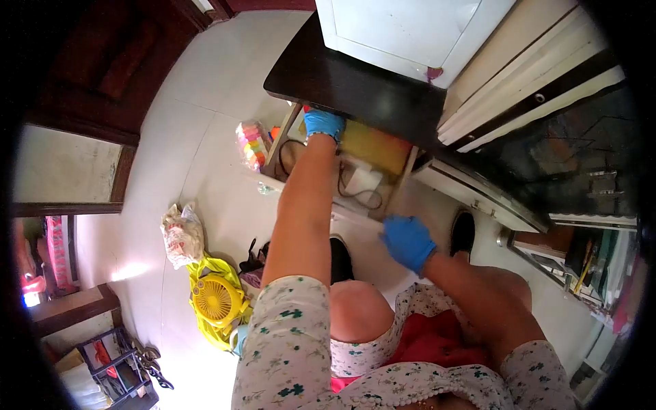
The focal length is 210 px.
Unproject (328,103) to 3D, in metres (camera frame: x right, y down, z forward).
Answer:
(-0.013, -0.221, 0.395)

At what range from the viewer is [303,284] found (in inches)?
7.44

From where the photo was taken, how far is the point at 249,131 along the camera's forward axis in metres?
0.660

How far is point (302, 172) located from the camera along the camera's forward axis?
0.983ft

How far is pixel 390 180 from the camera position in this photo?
1.726 ft

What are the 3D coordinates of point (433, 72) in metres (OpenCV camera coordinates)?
(0.181, -0.251, 0.292)

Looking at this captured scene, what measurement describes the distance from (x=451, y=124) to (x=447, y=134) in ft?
0.122

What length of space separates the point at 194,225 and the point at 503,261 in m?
1.253

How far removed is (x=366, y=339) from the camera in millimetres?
242

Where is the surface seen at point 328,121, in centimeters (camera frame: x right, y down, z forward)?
(-1.2, -17.7, 39.2)

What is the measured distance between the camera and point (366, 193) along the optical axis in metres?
0.527

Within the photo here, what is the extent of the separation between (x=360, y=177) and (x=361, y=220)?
11.4 centimetres

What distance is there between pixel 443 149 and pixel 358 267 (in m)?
0.459

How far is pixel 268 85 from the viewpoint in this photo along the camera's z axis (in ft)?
1.250

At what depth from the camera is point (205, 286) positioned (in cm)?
63.7

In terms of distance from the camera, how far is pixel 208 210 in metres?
0.727
